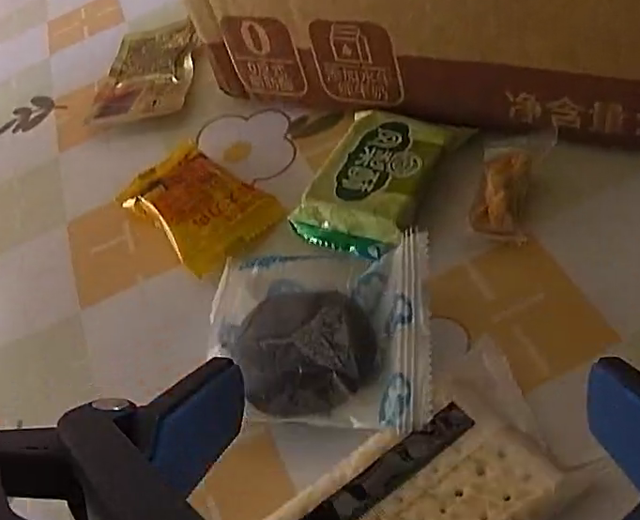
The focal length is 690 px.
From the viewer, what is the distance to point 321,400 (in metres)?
0.20

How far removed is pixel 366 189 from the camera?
248 mm

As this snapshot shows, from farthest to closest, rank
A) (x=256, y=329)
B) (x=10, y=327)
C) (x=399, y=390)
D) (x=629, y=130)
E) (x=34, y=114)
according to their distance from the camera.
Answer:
(x=34, y=114) → (x=10, y=327) → (x=629, y=130) → (x=256, y=329) → (x=399, y=390)

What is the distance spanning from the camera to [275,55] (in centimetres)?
28.6

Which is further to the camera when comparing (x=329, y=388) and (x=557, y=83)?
(x=557, y=83)

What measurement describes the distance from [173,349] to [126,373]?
2.0cm

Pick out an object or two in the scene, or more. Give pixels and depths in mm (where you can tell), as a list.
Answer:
- green packet (375, 178): 250 mm
- small clear-wrapped sweet (502, 188)
- orange packet (197, 208): 270 mm
- cracker pack (464, 493): 169 mm
- clear wrapper (314, 338)

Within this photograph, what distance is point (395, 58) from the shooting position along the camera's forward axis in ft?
0.85

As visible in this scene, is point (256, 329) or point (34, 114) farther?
point (34, 114)

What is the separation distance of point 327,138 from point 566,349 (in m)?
0.14

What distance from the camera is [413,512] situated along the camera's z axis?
17.0cm

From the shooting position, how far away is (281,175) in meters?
0.29

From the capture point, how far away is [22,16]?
1.544 feet

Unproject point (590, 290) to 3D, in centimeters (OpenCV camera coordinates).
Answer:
(8.8, 1.1, 21.7)

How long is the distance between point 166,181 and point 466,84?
0.13m

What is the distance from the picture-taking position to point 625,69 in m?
0.21

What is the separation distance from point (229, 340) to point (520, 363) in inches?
3.58

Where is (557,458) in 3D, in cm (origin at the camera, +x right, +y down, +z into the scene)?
(6.6, 5.8, 18.7)
